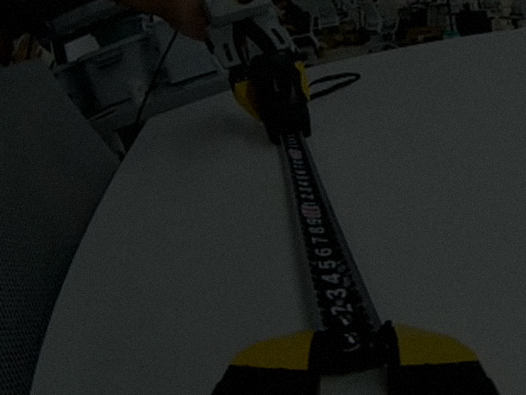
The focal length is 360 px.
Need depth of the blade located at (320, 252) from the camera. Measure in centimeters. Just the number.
16.4
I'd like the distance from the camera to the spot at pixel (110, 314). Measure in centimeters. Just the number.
18.4
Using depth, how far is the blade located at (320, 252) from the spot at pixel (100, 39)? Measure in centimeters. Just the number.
152.5
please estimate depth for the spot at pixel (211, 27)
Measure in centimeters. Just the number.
39.2
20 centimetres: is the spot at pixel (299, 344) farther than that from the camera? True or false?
False.
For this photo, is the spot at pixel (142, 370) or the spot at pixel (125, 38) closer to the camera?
spot at pixel (142, 370)
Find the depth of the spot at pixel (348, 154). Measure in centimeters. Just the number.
28.0
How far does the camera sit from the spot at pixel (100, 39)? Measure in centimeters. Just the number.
131.3
